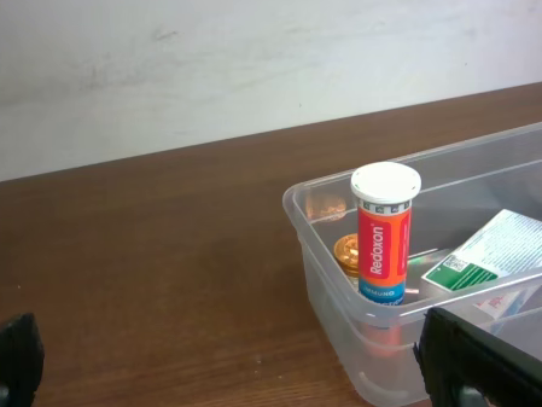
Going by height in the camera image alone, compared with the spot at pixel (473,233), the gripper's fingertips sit lower.
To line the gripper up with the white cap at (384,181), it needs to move 8.0cm right.
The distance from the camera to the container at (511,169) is 31.4cm.
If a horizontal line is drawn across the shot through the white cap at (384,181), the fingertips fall below it.
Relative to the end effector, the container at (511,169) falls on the right.
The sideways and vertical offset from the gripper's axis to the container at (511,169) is 22.4cm right and 4.9cm down.
